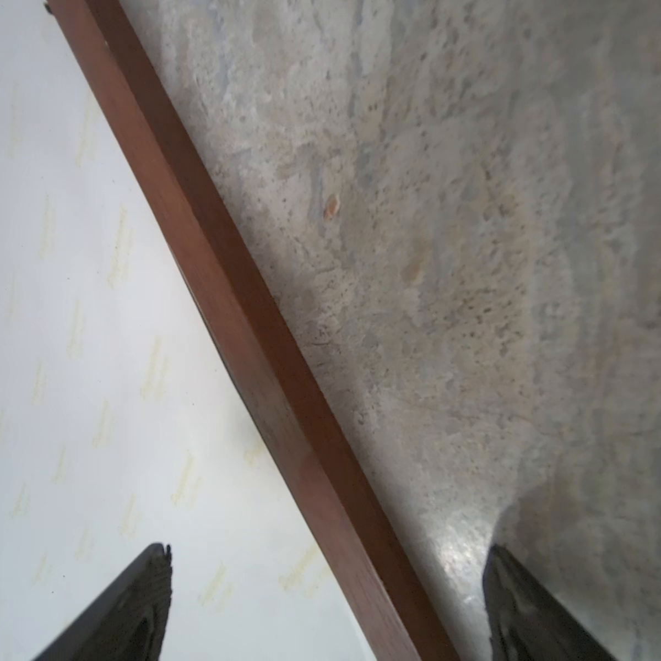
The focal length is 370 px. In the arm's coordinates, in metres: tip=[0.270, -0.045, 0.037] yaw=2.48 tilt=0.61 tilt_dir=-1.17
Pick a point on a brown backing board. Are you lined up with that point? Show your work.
Brown backing board: at (265, 363)
Spot straight below the gripper: (347, 539)
Error right in the image ≈ -0.026 m
Error up in the image ≈ 0.045 m
Image right, in the arm's axes = (cos(yaw), sin(yaw)) = (cos(2.48), sin(2.48)) = (-0.789, 0.614)
Image up, in the arm's axes = (-sin(yaw), cos(yaw)) = (-0.614, -0.789)
Move = error right * image right + error up * image up = -0.026 * (-0.789, 0.614) + 0.045 * (-0.614, -0.789) = (-0.007, -0.051) m
Target = tip + move = (0.270, -0.045) + (-0.007, -0.051) = (0.263, -0.096) m
Length of the move = sqrt((-0.007)^2 + (-0.051)^2) = 0.051 m
Lined up (within 0.02 m)? 0.051 >= 0.02, so no
